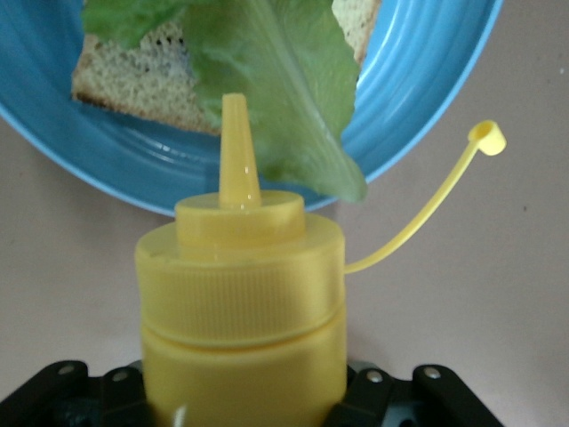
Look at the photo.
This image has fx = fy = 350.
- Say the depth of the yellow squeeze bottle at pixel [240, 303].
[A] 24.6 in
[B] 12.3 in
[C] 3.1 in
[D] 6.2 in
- [C]
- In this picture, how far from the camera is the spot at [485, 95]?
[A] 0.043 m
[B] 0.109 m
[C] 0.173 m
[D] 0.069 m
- [C]
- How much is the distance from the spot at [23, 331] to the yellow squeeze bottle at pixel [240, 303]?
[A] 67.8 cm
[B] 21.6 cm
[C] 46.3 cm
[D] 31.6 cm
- [B]
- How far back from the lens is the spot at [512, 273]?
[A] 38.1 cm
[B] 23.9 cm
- [B]
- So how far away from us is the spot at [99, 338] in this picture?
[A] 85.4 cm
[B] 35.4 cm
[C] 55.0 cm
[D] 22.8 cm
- [D]
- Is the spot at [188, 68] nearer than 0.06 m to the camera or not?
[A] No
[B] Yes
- [A]
